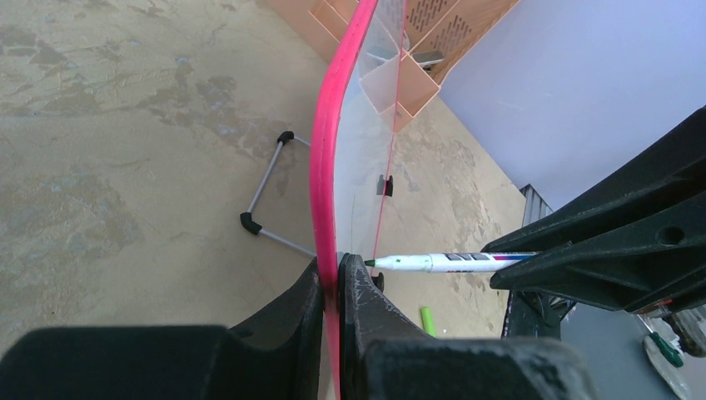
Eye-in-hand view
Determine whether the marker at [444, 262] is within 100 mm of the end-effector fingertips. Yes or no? yes
